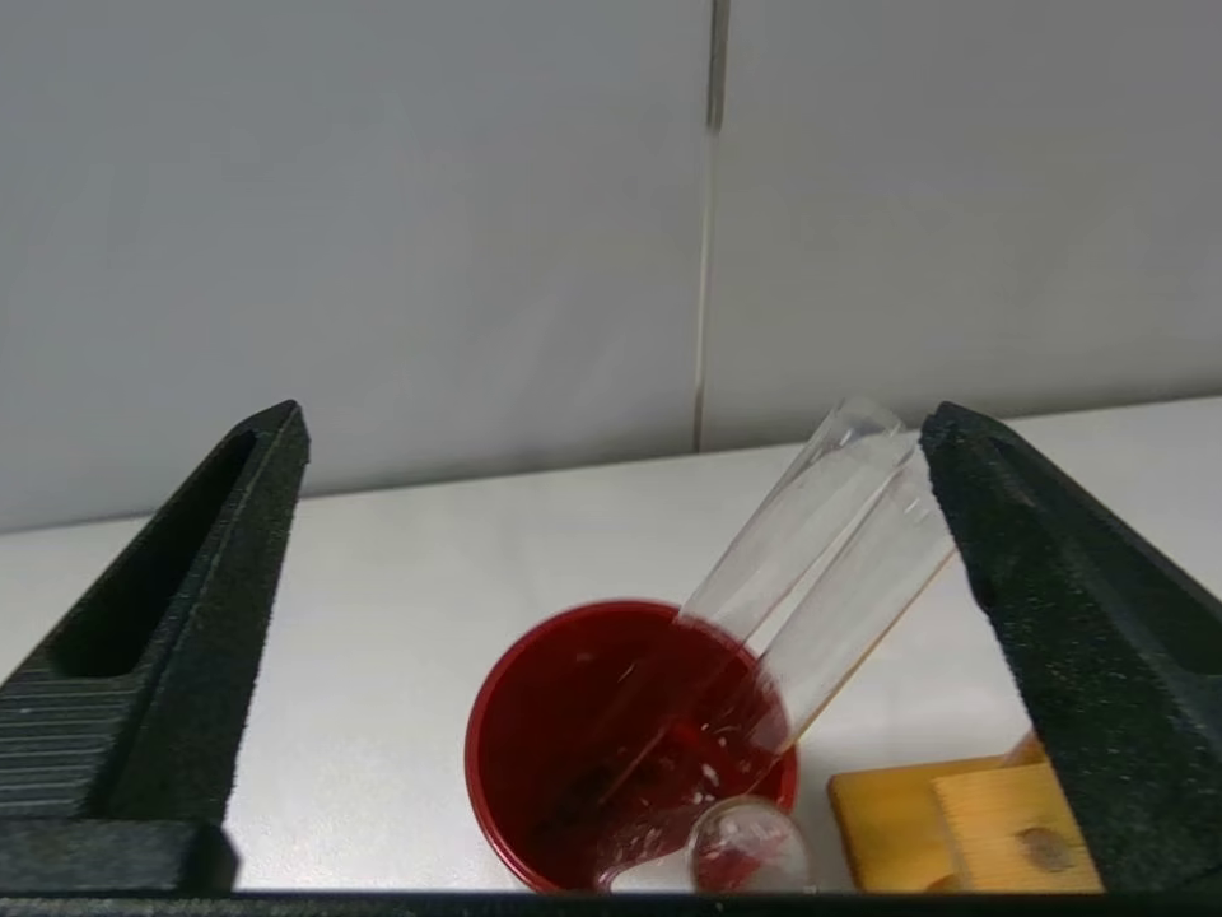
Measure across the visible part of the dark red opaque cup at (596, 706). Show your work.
True size ≈ 7.7 cm
Opposite edges: (490, 842), (675, 607)
Size in the image = sqrt((675 - 490)^2 + (842 - 607)^2) = 299 px
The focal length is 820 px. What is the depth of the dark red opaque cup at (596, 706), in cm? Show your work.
Distance = focal length * true size / size in the image = 820 * 7.7 / 299 = 21.1 cm
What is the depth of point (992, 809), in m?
0.186
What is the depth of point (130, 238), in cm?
29.2
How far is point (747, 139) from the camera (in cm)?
28.2
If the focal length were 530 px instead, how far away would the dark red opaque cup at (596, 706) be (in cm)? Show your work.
Distance = focal length * true size / size in the image = 530 * 7.7 / 299 = 13.6 cm
